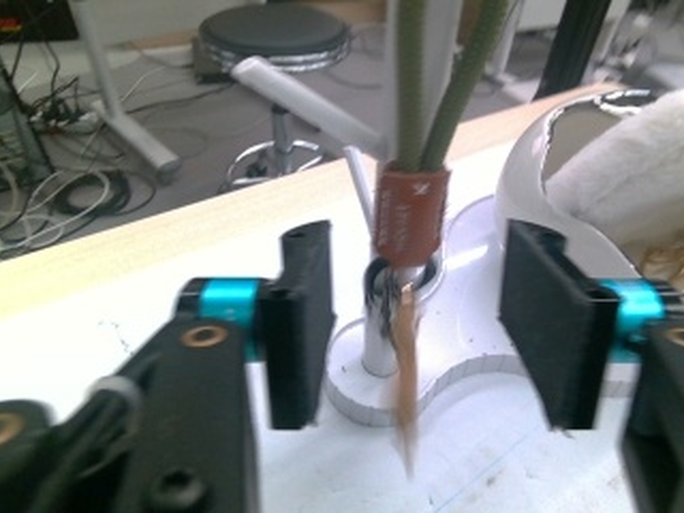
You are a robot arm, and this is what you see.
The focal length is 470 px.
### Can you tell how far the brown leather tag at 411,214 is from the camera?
around 15.0 centimeters

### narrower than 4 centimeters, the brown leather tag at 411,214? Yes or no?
yes

